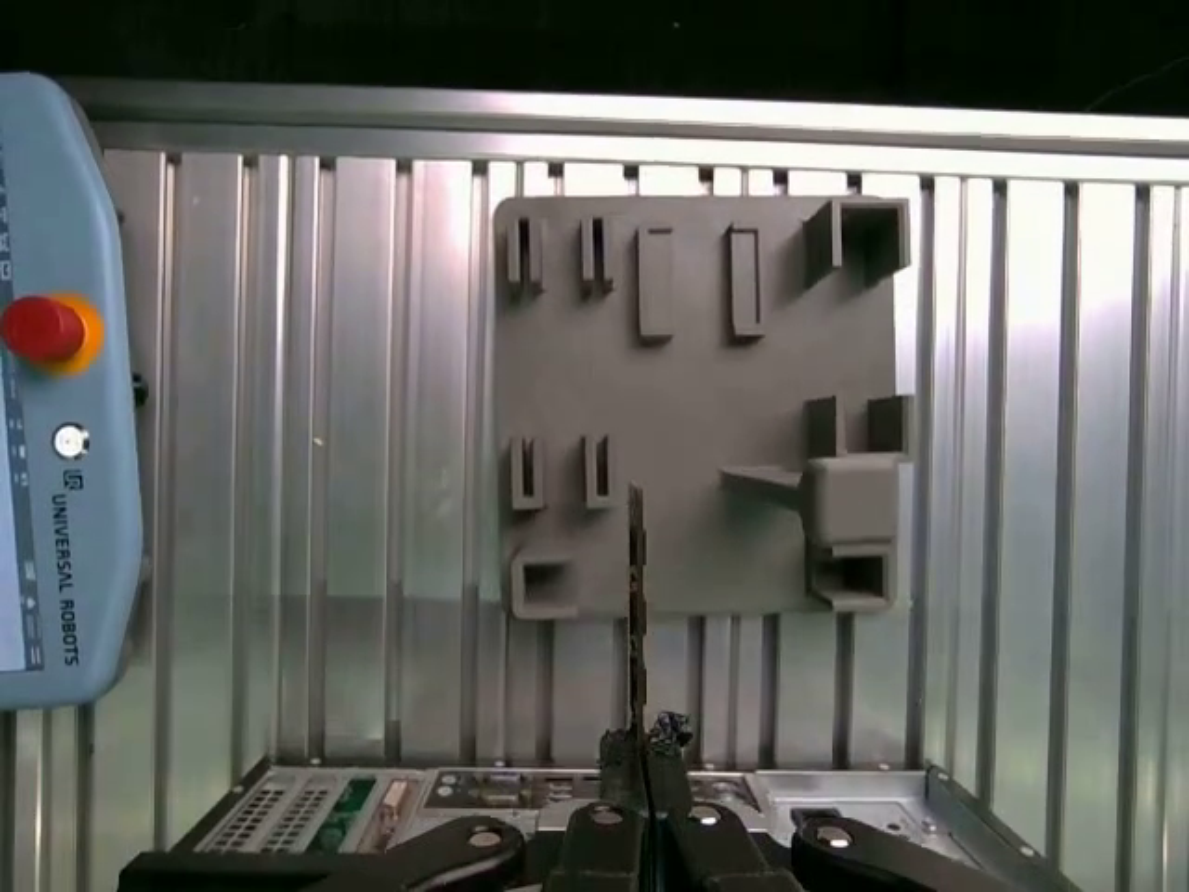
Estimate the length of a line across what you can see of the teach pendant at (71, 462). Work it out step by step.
Actual size ≈ 28.1 cm
Edge pixels: (71, 99), (71, 705)
Size in the image = 705 - 99 = 606 px
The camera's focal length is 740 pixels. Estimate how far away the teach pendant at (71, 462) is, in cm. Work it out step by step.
Depth = focal length · actual size / size in the image = 740 · 28.1 / 606 = 34.3 cm
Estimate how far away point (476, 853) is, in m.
0.103
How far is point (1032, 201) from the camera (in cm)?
39.0
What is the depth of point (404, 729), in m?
0.383
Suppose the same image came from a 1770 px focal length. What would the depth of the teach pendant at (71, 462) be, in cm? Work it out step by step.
Depth = focal length · actual size / size in the image = 1770 · 28.1 / 606 = 82.1 cm
